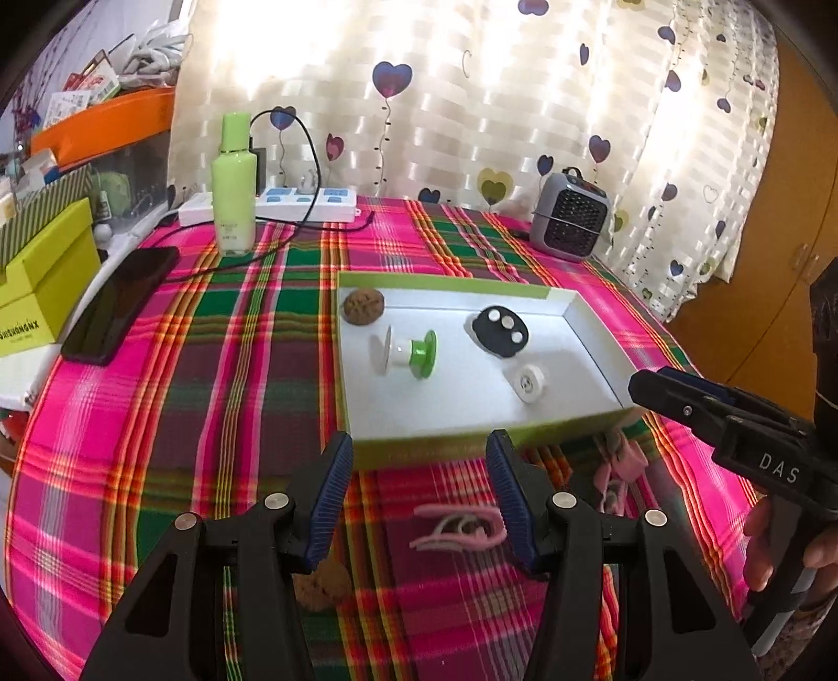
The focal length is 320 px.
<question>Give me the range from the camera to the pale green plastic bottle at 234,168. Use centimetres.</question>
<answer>23.0 centimetres</answer>
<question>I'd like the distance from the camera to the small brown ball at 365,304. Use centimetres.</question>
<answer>23.5 centimetres</answer>
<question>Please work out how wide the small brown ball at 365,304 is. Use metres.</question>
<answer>0.031 metres</answer>
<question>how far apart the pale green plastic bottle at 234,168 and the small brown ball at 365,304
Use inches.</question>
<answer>7.6 inches</answer>
